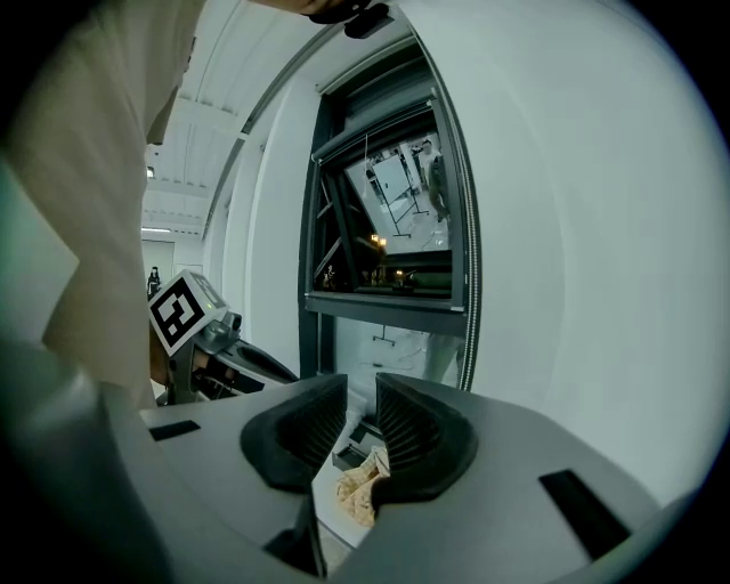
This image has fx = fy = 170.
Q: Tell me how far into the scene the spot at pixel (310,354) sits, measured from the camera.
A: Around 36.5 in.
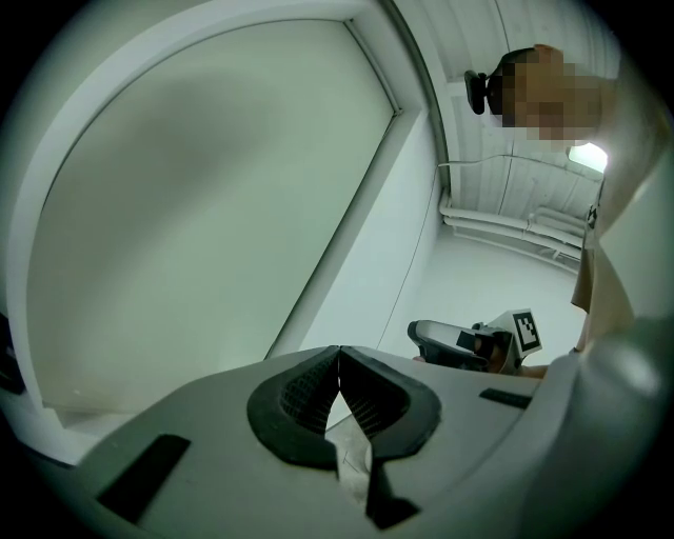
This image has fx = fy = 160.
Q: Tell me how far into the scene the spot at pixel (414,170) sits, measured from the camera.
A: Around 34.3 in.
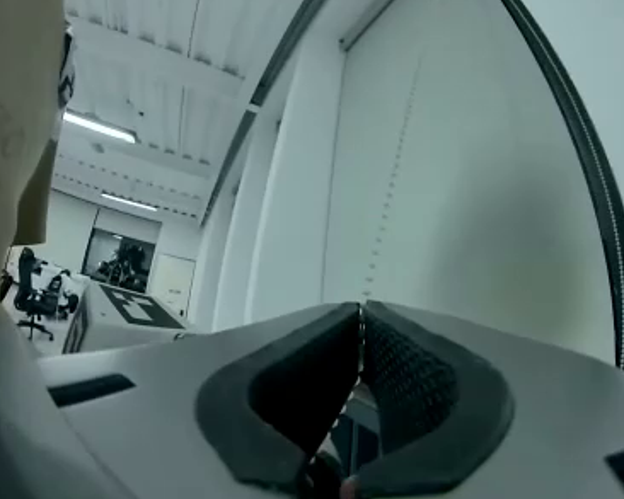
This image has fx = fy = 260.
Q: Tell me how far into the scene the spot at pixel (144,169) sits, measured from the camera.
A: Around 154.1 in.
